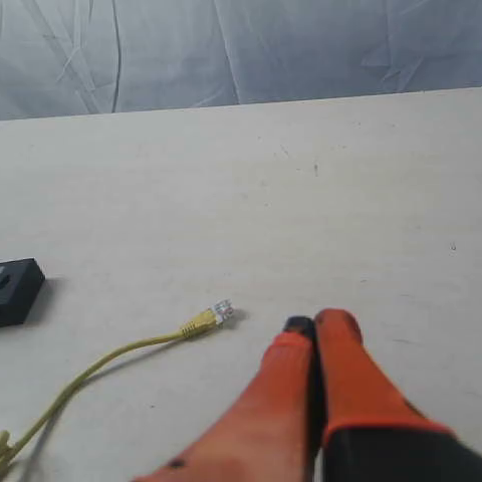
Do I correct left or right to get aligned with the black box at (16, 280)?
Left.
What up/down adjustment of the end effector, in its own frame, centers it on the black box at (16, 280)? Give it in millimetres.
107 mm down.
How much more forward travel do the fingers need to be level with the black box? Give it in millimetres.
252 mm.
